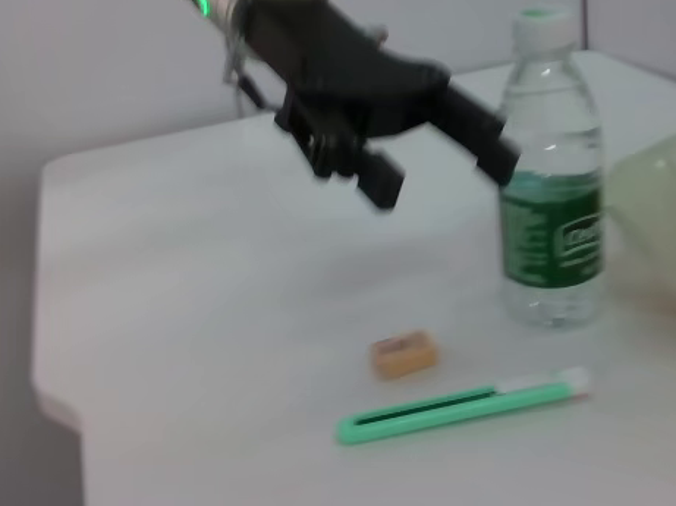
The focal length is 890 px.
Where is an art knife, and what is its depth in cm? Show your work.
Location: (464, 407)
Endpoints: (337, 433), (588, 381)
Size in the image = sqrt((588 - 337)^2 + (433 - 381)^2) = 256 px
Actual size: about 12.9 cm
Distance from the camera = focal length * actual size / size in the image = 890 * 12.9 / 256 = 44.8 cm
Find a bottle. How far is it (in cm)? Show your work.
Location: (552, 192)
Endpoints: (550, 11), (550, 326)
Size in the image = 326 - 11 = 315 px
Actual size: about 17.8 cm
Distance from the camera = focal length * actual size / size in the image = 890 * 17.8 / 315 = 50.3 cm
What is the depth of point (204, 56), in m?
0.894
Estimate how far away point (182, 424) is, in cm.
45.5
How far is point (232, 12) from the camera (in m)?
0.464
